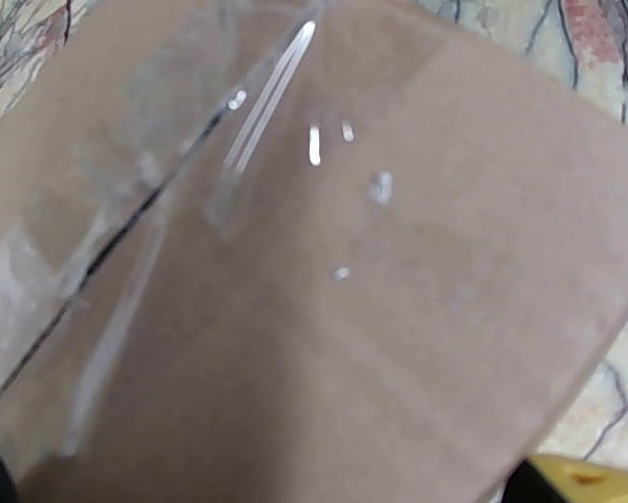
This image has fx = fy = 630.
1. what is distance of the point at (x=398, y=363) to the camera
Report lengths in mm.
Roughly 85 mm.
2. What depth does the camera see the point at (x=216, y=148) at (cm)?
Somewhere near 10.2 cm.
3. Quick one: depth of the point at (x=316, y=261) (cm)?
Roughly 9.2 cm from the viewpoint.
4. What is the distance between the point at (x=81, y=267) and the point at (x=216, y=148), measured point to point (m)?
That's roughly 0.030 m.
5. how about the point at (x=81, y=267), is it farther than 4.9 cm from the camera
yes
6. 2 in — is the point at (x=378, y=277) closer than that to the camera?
no
